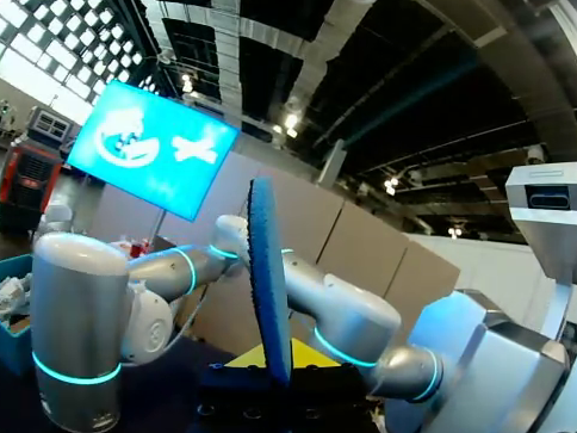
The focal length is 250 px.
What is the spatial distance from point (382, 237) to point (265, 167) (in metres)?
1.267

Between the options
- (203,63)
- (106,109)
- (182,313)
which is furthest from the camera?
(203,63)

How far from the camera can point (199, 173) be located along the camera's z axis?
1.479m

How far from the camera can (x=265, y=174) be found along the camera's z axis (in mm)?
2261

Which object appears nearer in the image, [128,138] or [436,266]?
[128,138]

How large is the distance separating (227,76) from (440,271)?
7.805 meters

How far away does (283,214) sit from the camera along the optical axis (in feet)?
7.311

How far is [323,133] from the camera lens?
8166mm

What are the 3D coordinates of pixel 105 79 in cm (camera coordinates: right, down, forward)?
(-539.1, -432.2, 524.7)

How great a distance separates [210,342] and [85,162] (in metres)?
1.887

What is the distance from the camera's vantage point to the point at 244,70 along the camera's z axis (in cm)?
671.5

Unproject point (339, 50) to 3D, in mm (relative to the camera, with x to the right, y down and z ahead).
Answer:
(1068, -3562, 4464)

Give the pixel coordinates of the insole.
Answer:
[270, 284]

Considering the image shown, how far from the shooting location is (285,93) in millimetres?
7128

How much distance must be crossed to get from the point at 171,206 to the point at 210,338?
4.517 feet

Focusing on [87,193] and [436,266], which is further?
[87,193]

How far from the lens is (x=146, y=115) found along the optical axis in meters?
1.331

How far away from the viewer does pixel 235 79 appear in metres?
7.076
